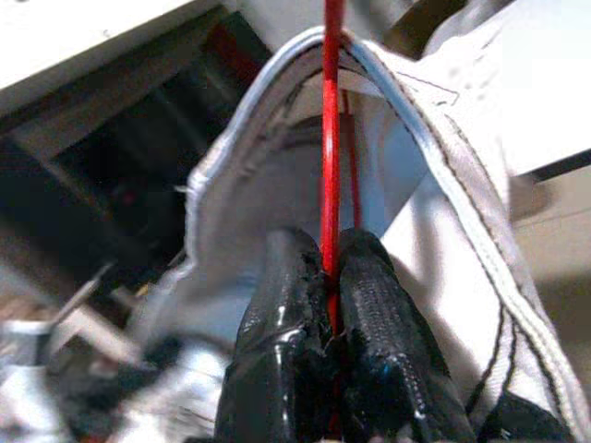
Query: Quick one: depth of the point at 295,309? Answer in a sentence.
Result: The point at 295,309 sits 6.1 cm from the camera.
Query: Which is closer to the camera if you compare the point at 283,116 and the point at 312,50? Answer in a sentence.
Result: Weighing the point at 283,116 against the point at 312,50 for camera distance, the nearer is the point at 312,50.
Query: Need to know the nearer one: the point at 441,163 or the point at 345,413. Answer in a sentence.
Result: When the point at 441,163 and the point at 345,413 are compared by distance to the camera, the closer is the point at 345,413.
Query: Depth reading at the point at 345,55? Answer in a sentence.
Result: Seen from the camera, the point at 345,55 lies at a depth of 8.7 cm.
